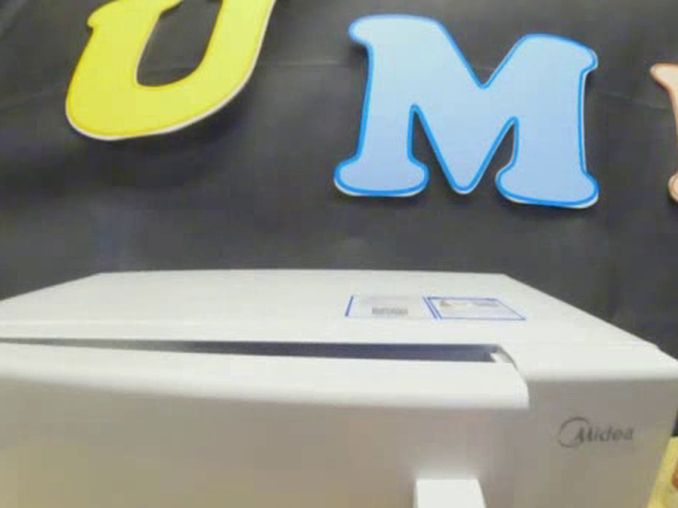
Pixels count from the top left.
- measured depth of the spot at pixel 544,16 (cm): 61
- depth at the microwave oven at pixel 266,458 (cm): 14
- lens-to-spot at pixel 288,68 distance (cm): 60
